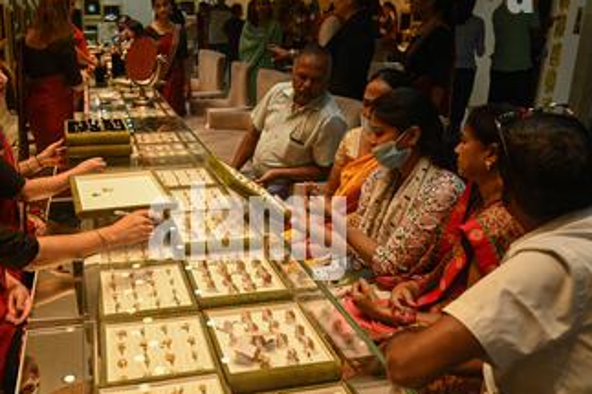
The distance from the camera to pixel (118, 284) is 2.36 m.
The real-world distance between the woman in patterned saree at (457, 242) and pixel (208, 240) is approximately 0.69 m.
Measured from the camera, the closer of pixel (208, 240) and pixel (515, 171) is pixel (515, 171).
